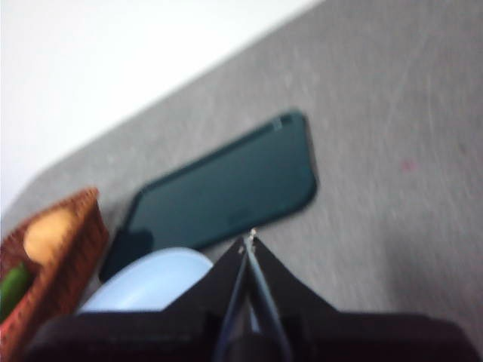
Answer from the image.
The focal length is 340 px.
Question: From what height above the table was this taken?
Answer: The camera is at 7.9 inches.

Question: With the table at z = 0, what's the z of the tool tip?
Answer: The tips are 4.4 inches up.

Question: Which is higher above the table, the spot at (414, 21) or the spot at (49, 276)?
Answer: It's the spot at (49, 276).

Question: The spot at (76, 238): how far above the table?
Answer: Its height is 2.0 inches.

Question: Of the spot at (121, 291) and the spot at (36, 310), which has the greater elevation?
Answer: The spot at (36, 310) is higher.

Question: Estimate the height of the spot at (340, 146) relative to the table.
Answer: Its height is 0.0 inches.

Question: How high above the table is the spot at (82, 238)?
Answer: Its height is 1.6 inches.

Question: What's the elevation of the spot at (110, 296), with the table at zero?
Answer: Its height is 0.7 inches.

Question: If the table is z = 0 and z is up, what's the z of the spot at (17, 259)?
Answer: Its height is 1.4 inches.

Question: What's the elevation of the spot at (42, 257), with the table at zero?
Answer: It's 1.8 inches up.

